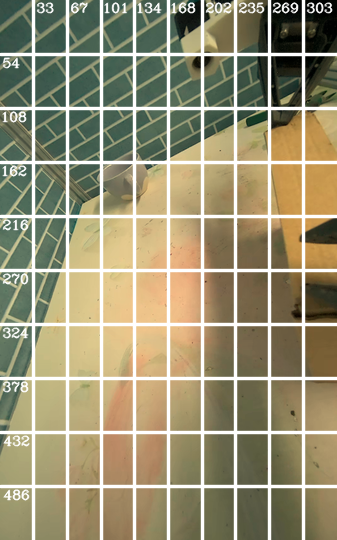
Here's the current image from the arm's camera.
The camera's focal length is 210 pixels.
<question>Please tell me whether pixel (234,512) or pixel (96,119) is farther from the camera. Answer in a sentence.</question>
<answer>Pixel (96,119) is further.</answer>
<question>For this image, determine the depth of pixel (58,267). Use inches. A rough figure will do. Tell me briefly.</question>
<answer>23in or so.</answer>
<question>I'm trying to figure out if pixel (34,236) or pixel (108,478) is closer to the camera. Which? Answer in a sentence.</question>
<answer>Pixel (108,478) is the nearer one.</answer>
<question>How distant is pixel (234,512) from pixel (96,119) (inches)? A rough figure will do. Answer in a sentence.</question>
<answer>It's about 32in.</answer>
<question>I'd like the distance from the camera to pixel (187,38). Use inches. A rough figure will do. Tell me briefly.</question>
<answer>8in, roughly.</answer>
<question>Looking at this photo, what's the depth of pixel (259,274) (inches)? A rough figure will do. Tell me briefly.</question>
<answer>Estimated at 11in.</answer>
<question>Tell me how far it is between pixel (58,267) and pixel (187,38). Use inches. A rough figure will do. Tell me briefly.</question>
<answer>Around 20in.</answer>
